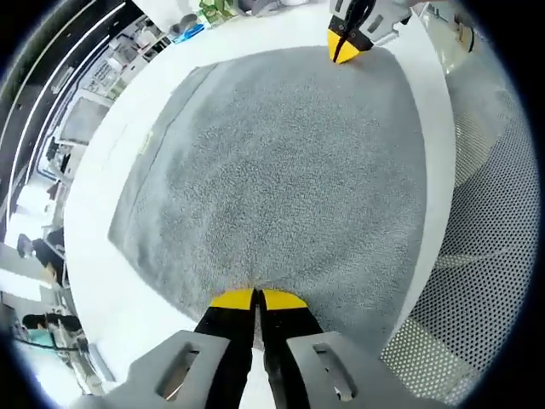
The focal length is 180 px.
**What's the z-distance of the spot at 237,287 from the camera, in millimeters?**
123mm.

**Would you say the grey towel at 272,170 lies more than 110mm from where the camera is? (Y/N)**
Y.

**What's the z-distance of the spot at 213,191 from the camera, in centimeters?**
15.2cm.

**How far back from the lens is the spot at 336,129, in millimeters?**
132mm.

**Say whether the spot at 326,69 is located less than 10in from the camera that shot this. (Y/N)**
Y.

